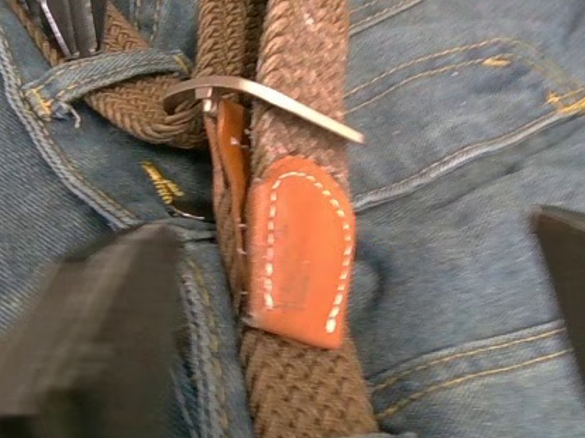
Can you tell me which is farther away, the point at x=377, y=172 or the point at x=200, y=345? the point at x=377, y=172
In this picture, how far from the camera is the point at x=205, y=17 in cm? 15.7 cm
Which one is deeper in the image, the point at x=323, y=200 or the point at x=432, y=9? the point at x=432, y=9
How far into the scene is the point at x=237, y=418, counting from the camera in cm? 11.1 cm
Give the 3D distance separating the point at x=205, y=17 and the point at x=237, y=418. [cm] 10.9 cm
